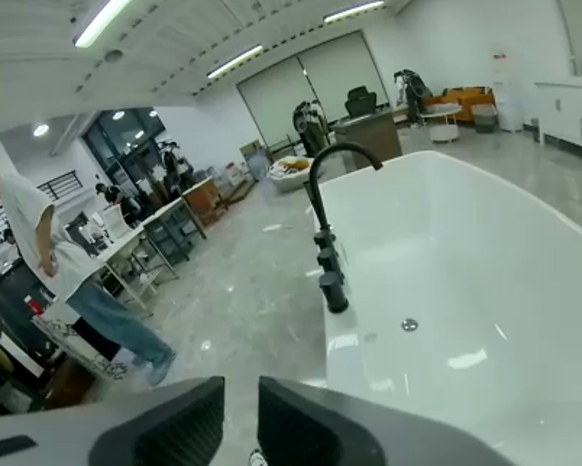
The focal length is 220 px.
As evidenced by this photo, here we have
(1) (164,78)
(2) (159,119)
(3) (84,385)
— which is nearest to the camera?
(3) (84,385)

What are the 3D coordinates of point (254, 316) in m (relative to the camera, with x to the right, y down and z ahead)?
(-0.236, 0.557, 1.382)

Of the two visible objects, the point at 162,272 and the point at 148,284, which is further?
the point at 162,272

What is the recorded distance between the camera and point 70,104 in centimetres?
186.7

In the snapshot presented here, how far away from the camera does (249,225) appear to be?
3078 mm

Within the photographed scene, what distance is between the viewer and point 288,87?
5.544 metres

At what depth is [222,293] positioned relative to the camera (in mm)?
1792

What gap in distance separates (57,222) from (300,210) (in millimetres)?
2396

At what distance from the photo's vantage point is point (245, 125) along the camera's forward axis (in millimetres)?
5756

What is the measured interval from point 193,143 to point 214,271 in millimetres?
5010

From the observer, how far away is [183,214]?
334.9cm

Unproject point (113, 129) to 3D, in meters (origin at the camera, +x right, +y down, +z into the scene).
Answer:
(-5.120, -3.446, 5.160)

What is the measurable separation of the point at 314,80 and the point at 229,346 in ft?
20.757

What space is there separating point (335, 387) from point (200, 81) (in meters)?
6.217

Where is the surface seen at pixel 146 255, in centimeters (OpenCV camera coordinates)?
(-213.1, 27.8, 280.5)

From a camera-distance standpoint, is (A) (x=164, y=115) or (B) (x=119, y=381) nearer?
(B) (x=119, y=381)

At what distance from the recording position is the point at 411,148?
323.0cm

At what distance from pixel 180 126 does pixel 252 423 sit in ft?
22.530

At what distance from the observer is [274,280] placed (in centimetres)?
168.5

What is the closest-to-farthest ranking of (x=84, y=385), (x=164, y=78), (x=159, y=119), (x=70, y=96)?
(x=84, y=385), (x=70, y=96), (x=164, y=78), (x=159, y=119)

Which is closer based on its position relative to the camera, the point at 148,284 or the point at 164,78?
the point at 148,284

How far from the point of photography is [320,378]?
0.866m

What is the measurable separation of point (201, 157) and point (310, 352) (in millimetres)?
6235
